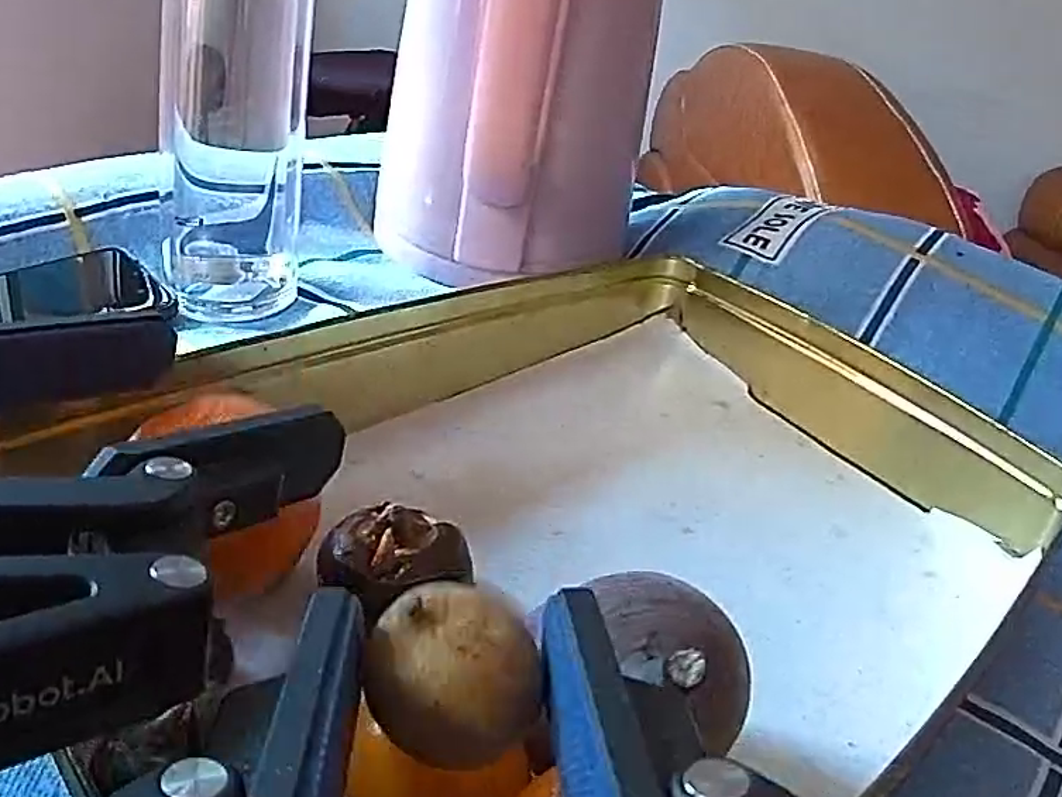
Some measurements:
Since the small brownish-yellow fruit near [453, 665] won't move, the tray near [618, 416] must go to the left in the image to meet it.
Along the image's vertical axis, the small brownish-yellow fruit near [453, 665] is displaced from the pink kettle near [532, 16] in this direction: down.
The move from the pink kettle near [532, 16] to the tray near [618, 416] in camera left/right, up/down and forward/back is 3.0 cm to the right, 15.2 cm down and 0.2 cm forward.
the depth move for the small brownish-yellow fruit near [453, 665] to reach the pink kettle near [532, 16], relative to the camera, is farther
